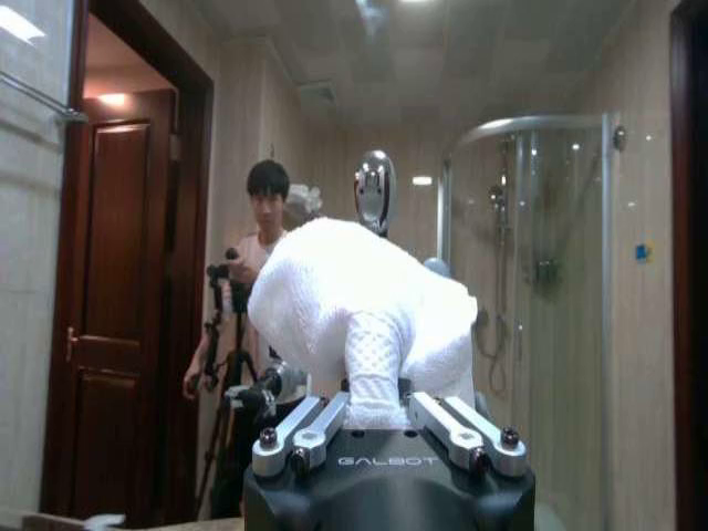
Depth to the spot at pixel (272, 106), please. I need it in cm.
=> Looks like 213 centimeters.
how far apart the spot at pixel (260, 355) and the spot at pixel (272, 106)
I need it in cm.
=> roughly 116 centimeters
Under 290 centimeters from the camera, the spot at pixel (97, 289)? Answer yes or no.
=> yes
